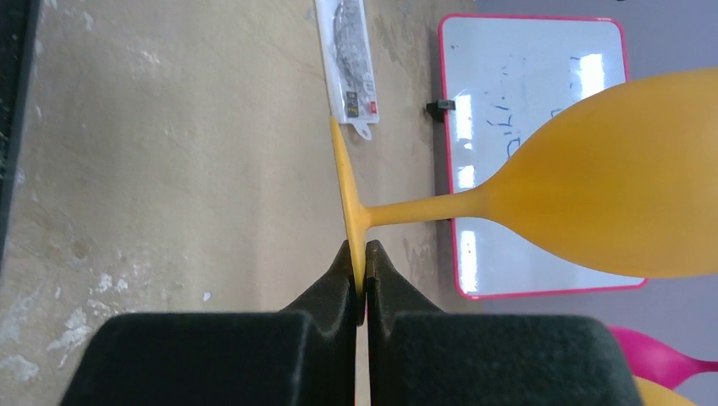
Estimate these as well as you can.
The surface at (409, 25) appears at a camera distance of 50.3 centimeters.
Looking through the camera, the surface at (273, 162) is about 28.3 centimeters away.
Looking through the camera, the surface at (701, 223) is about 10.8 centimeters away.
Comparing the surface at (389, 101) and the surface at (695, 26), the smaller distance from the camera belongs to the surface at (389, 101).
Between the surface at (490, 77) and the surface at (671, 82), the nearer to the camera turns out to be the surface at (671, 82).
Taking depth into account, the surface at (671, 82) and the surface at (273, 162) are 23.7 centimeters apart.
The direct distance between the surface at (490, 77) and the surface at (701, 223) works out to 48.2 centimeters.
